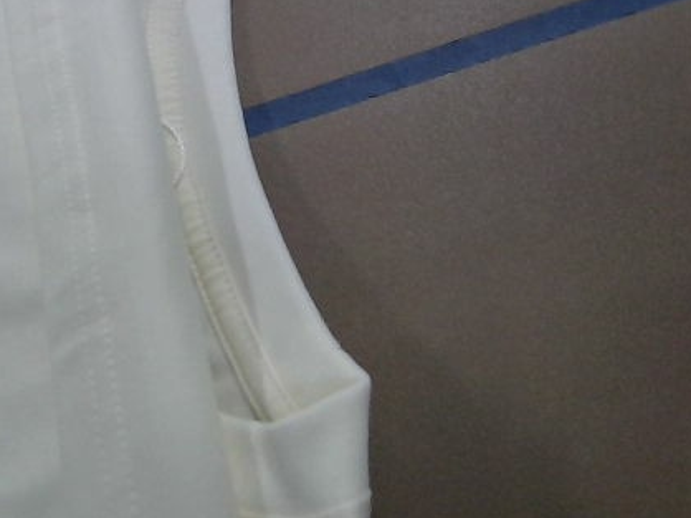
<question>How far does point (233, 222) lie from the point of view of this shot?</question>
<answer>208 millimeters.</answer>
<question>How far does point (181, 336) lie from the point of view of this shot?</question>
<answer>196 millimeters.</answer>
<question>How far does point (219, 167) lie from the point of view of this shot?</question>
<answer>213 millimeters.</answer>
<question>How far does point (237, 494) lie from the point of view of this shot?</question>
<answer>182 millimeters.</answer>
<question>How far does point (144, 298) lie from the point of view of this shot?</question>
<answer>200 millimeters.</answer>
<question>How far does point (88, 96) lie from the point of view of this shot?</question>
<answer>220 millimeters.</answer>
